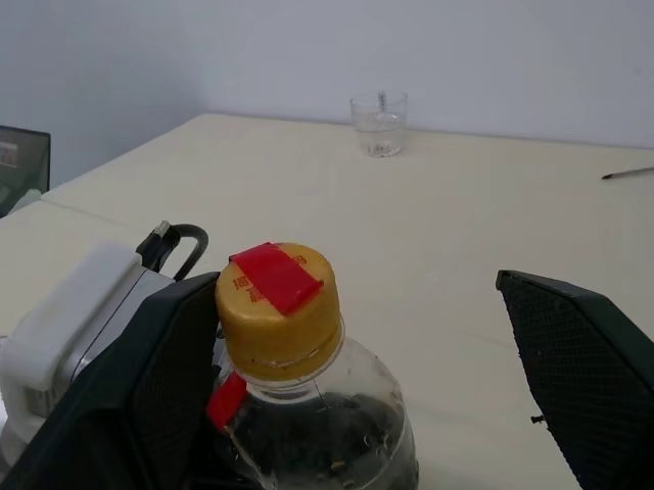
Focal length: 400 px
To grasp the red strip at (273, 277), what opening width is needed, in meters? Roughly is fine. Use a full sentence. Side to side, the width of the red strip at (273, 277) is about 0.01 meters.
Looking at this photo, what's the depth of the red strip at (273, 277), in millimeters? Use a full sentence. The depth of the red strip at (273, 277) is 88 millimeters.
